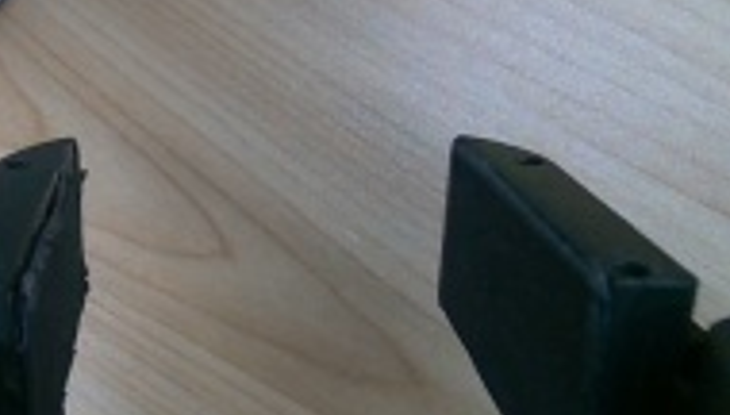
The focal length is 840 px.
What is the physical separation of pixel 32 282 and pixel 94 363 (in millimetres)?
77

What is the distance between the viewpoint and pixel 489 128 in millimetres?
162

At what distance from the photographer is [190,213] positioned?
149 mm

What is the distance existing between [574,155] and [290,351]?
6.4cm

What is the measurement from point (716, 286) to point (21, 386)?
132 millimetres

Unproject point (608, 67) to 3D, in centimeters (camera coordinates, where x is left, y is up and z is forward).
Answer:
(-4.5, 2.7, 16.7)

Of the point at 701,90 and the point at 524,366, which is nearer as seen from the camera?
the point at 524,366

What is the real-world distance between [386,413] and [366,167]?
43 mm

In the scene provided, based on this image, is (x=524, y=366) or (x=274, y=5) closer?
(x=524, y=366)

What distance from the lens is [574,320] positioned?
3.17 inches

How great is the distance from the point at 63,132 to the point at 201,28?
0.107 feet

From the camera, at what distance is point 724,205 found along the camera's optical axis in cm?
16.8

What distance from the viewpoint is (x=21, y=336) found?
0.07 meters

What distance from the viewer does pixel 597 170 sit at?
164mm

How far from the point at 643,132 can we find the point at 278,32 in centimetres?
7.0

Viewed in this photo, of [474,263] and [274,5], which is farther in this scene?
[274,5]

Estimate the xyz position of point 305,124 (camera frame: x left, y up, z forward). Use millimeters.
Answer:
(11, 15, 155)

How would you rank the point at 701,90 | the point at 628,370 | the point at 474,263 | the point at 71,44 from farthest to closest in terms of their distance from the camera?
the point at 701,90 > the point at 71,44 > the point at 474,263 > the point at 628,370

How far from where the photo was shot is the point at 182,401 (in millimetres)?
145

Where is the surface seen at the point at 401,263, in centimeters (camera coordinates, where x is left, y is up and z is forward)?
(-0.6, -1.0, 15.5)

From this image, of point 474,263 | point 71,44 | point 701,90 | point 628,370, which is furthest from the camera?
point 701,90

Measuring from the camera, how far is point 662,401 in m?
0.08

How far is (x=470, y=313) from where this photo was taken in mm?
104
